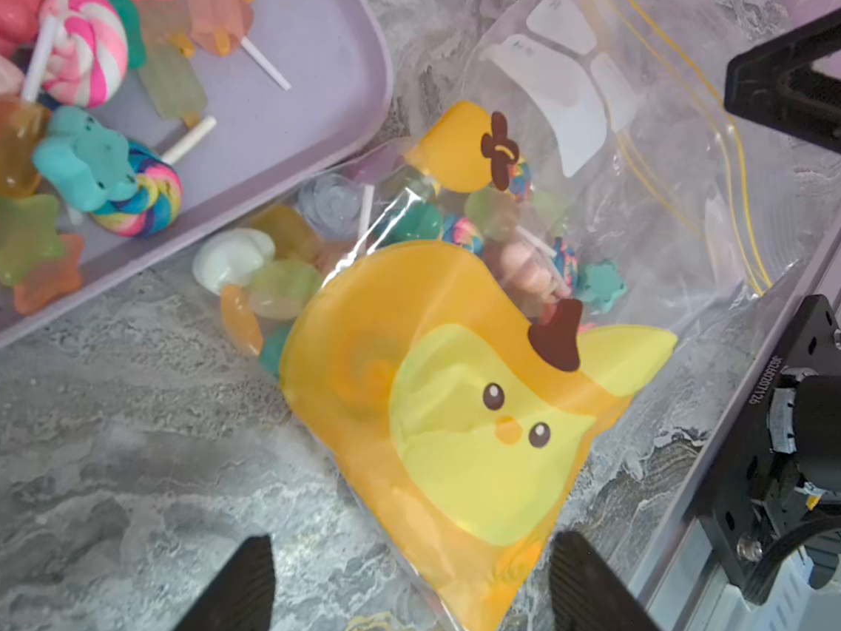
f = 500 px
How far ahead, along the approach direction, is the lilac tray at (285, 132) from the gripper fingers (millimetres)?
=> About 112mm.
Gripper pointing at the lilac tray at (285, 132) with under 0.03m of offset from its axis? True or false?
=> False.
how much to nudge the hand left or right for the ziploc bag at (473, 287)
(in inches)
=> Right: 0.7in.
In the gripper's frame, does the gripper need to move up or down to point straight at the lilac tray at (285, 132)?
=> Up.
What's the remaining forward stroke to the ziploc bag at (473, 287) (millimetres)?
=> About 73mm.
